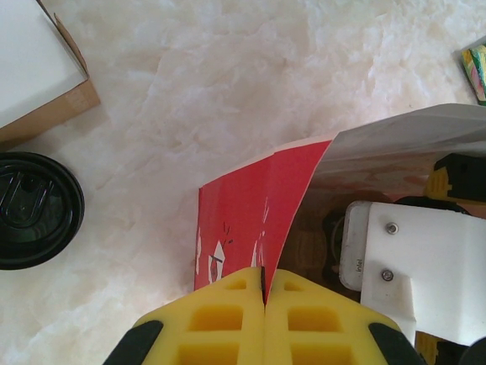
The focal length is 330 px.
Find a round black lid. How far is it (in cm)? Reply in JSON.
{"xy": [42, 198], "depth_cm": 26.4}
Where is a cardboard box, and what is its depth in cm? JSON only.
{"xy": [47, 87], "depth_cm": 25.8}
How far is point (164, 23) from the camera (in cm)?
33.8
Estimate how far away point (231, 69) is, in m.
0.355
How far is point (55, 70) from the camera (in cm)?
26.1
